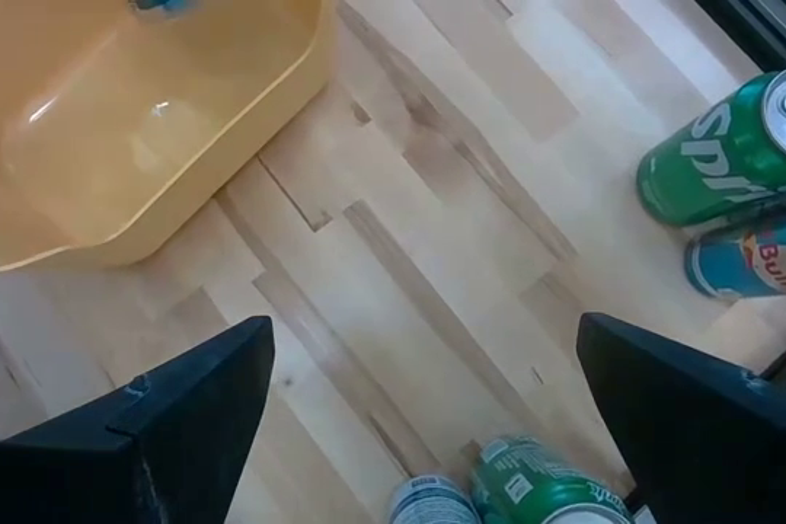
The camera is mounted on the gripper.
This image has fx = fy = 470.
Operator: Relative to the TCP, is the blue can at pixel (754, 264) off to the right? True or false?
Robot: true
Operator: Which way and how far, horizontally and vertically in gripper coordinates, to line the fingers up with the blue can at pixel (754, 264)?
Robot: 20.6 centimeters to the right, 4.6 centimeters down
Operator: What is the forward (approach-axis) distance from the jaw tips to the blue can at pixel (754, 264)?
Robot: roughly 16.6 centimeters
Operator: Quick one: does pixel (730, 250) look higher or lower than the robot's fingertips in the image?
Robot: higher
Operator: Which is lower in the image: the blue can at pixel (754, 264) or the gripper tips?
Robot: the gripper tips
